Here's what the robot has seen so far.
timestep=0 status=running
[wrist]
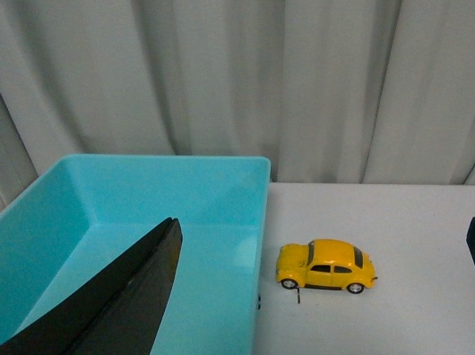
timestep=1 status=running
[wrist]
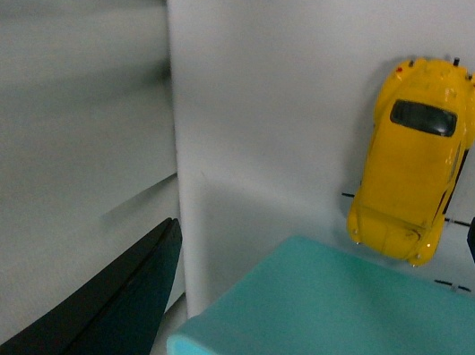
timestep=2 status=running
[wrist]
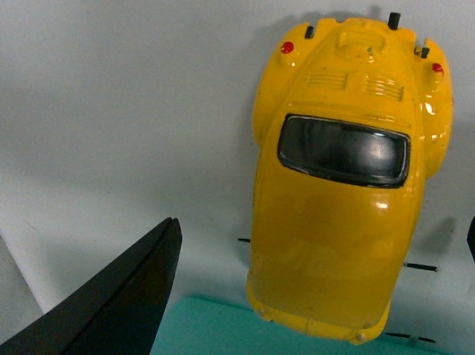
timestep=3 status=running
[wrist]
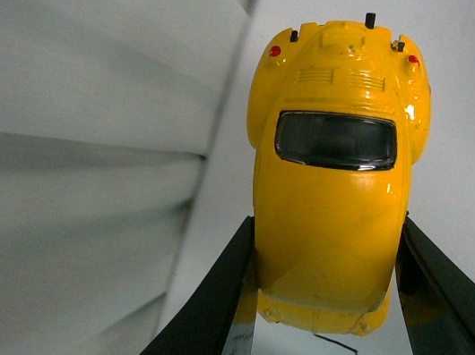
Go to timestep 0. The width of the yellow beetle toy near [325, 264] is 51 millimetres.
